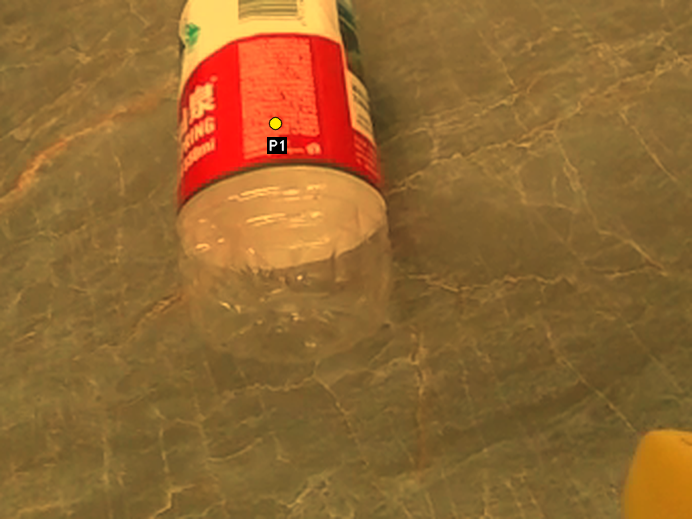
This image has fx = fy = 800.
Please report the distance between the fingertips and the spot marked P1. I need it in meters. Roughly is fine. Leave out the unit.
0.16
